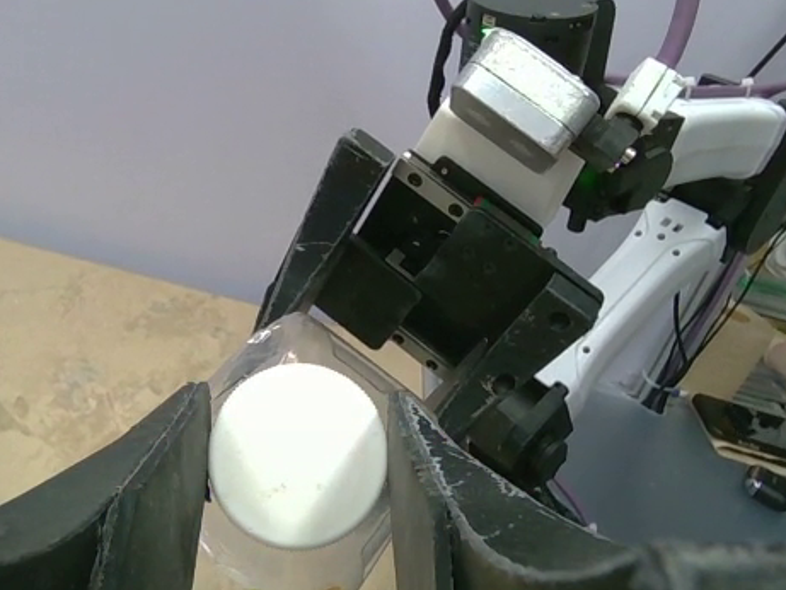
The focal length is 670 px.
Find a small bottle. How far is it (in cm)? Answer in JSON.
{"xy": [295, 520], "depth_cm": 13.0}
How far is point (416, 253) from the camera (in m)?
0.289
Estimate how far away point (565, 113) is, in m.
0.205
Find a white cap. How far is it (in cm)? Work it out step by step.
Location: (299, 447)
Edge pixels: (298, 364), (298, 548)
Apparent size = 548 − 364 = 184 px
Actual size ≈ 3.7 cm
Depth = focal length × actual size ÷ apparent size = 670 × 3.7 ÷ 184 = 13.5 cm
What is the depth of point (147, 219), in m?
0.811
